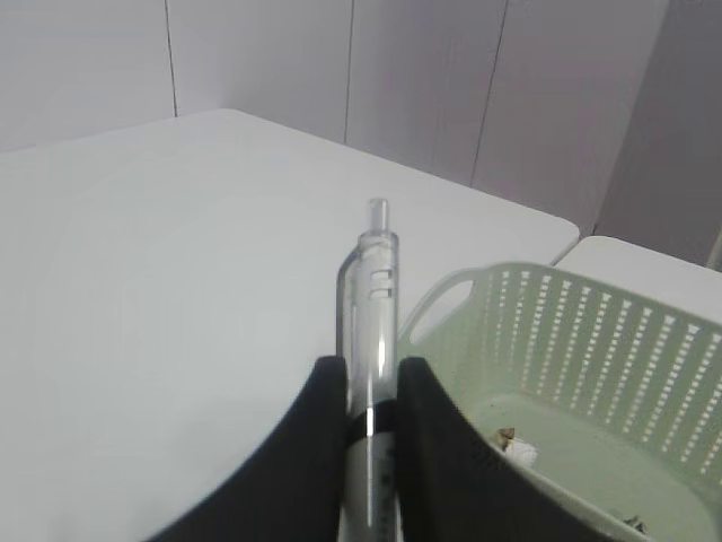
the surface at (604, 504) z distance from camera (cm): 29.8
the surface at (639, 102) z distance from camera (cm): 141.4
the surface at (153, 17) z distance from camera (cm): 78.9
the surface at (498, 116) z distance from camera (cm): 165.7
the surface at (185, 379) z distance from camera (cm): 36.1
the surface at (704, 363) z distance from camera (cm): 30.2
